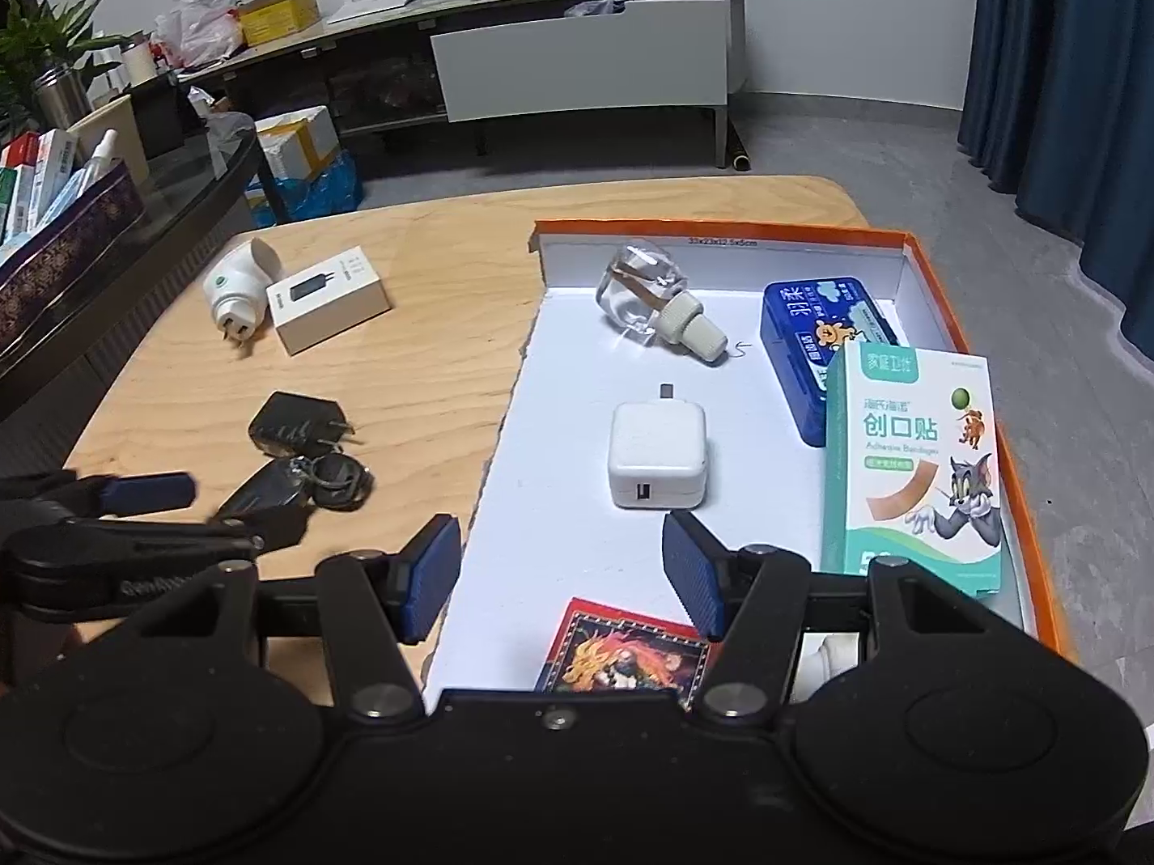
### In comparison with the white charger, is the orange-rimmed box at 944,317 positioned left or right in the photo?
right

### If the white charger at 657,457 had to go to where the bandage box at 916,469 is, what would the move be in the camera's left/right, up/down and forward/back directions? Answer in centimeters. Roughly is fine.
right 9 / down 0 / back 5

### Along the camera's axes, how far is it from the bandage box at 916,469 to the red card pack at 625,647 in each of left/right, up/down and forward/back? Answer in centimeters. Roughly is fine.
left 11 / down 6 / back 0

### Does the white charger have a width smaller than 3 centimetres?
Nope.

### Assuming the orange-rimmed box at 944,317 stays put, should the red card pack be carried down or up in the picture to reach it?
up

